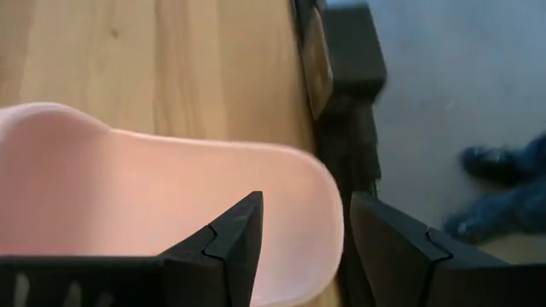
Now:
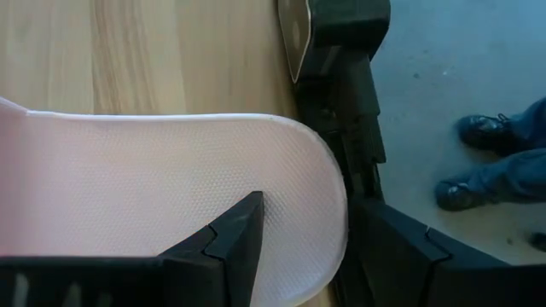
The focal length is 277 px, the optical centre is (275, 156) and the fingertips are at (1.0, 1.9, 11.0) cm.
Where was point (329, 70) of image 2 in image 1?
[340, 109]
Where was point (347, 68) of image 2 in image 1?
[353, 110]
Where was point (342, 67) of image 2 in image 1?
[350, 109]
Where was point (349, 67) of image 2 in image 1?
[355, 109]
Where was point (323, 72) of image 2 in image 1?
[336, 111]
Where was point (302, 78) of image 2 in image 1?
[319, 114]
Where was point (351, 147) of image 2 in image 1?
[355, 169]
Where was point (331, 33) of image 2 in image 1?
[343, 86]
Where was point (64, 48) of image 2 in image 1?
[132, 83]
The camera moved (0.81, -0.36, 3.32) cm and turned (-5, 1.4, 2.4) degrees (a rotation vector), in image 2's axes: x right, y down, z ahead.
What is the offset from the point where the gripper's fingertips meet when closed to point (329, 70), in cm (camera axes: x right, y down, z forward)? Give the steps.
In image 1: (340, 109)
Lens distortion: small, but there's too little parallax to triangulate reliably
Depth by eye ~ 11.0 cm
Right of the camera = (x - centre x) * depth / focal length = (329 - 275) * 11.0 / 277 = 2.1 cm
Down from the camera = (y - centre y) * depth / focal length = (70 - 156) * 11.0 / 277 = -3.4 cm
From the fingertips = (right, down, depth) - fingertips = (2.1, -3.4, 11.0) - (1.0, 1.9, 11.0) = (1.1, -5.3, 0.0) cm
Between the fingers? no
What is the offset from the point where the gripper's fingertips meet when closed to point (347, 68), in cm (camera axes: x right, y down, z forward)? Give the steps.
In image 1: (353, 110)
Lens distortion: small
Without the rotation = (353, 110) rotated by (5, -1.4, -2.4) degrees = (345, 82)
Shift in y = 82 - 68 = 14 px
Pixels from centre = 82 - 156 = -74 px
Depth = (focal length * move down - pixels from centre * move ahead) / shift = (277 * (-0.36) - (-74) * 3.32) / 14 = (-99.72 - (-245.68)) / 14 = 145.96 / 14 = 10.4 cm
Right of the camera = (x - centre x) * depth / focal length = (347 - 275) * 10.4 / 277 = 2.7 cm
Down from the camera = (y - centre y) * depth / focal length = (68 - 156) * 10.4 / 277 = -3.3 cm
From the fingertips = (right, down, depth) - fingertips = (2.7, -3.3, 10.4) - (1.0, 1.9, 11.0) = (1.7, -5.2, -0.6) cm
Between the fingers? no
